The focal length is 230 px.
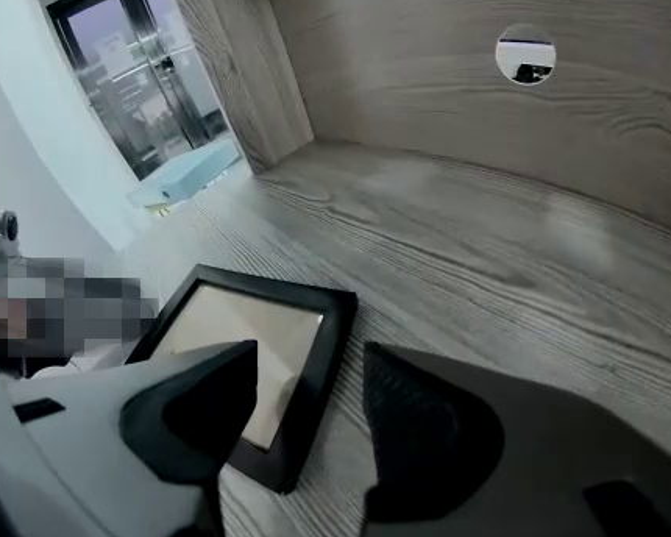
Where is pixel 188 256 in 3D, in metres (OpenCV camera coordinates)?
(-0.162, -0.009, 0.231)

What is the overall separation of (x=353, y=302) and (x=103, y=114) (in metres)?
3.277

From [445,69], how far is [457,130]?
6.4cm

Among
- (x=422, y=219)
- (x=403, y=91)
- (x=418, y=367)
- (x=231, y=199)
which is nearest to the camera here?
(x=418, y=367)

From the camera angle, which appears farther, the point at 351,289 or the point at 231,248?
the point at 231,248

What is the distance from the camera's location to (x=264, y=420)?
0.116 metres

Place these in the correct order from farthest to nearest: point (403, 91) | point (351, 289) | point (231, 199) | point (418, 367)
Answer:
point (231, 199)
point (403, 91)
point (351, 289)
point (418, 367)

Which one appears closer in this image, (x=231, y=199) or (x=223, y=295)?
(x=223, y=295)

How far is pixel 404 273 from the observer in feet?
0.532

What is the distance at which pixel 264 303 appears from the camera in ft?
0.543

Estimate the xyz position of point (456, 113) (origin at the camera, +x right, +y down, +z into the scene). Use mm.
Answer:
(128, -152, 196)

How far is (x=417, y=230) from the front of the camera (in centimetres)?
18.5

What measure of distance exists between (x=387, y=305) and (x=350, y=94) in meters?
0.272

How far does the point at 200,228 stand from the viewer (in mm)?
262

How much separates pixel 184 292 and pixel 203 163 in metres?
0.485

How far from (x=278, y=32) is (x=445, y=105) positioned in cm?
26.2

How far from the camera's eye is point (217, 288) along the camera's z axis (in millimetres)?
184

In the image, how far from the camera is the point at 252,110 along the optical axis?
0.885ft

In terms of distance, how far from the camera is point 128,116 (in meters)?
1.704

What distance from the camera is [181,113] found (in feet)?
6.850

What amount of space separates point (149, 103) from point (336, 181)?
3.126 meters

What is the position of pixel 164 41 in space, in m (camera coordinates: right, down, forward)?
(-1.879, -2.455, 1.455)

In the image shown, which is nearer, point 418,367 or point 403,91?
point 418,367
